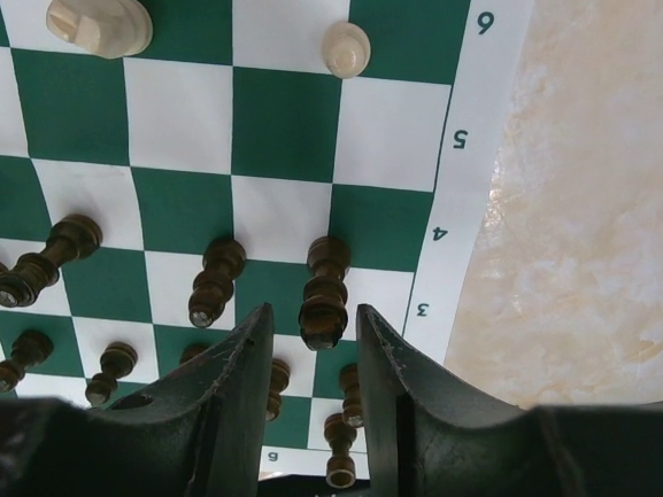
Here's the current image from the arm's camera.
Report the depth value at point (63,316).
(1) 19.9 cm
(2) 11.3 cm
1
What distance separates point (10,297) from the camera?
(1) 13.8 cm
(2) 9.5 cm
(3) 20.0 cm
1
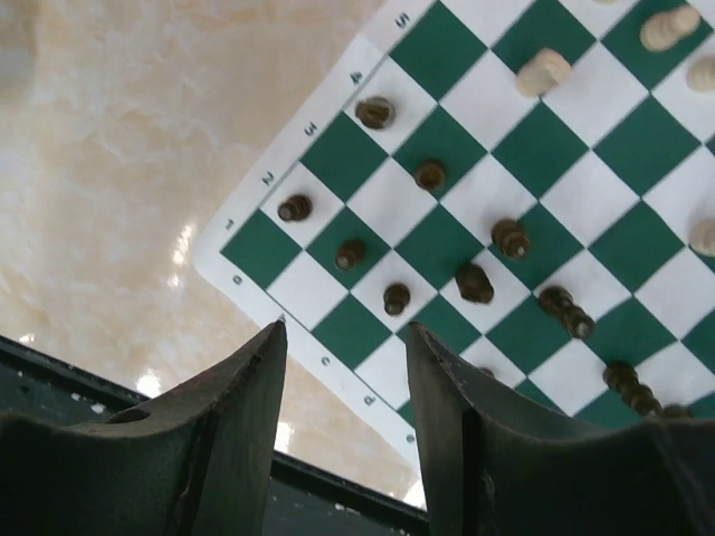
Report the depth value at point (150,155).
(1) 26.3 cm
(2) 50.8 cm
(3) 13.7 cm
1
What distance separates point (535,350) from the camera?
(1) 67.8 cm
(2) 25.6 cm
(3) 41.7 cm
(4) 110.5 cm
2
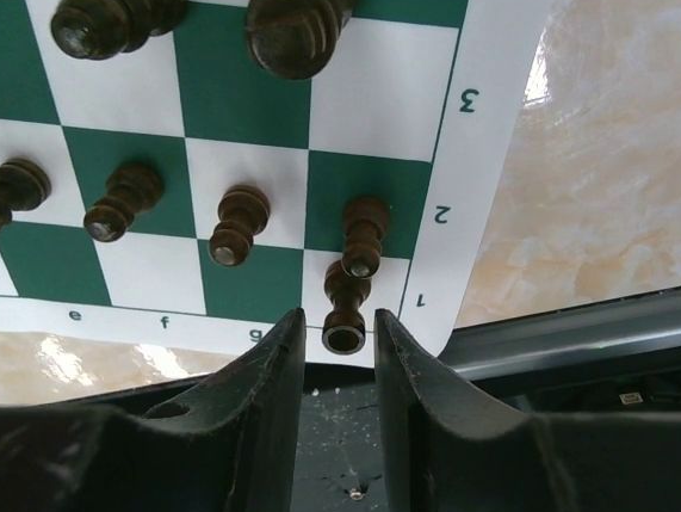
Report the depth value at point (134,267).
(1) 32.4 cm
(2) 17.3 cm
2
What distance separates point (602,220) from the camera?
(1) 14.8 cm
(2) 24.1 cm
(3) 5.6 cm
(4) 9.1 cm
1
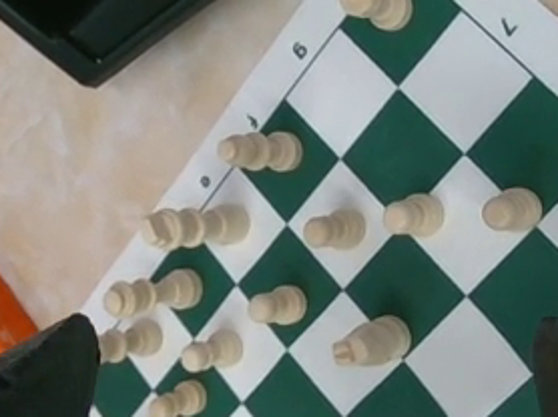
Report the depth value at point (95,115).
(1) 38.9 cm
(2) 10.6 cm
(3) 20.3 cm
1
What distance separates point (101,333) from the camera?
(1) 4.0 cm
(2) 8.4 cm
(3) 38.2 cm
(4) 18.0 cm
3
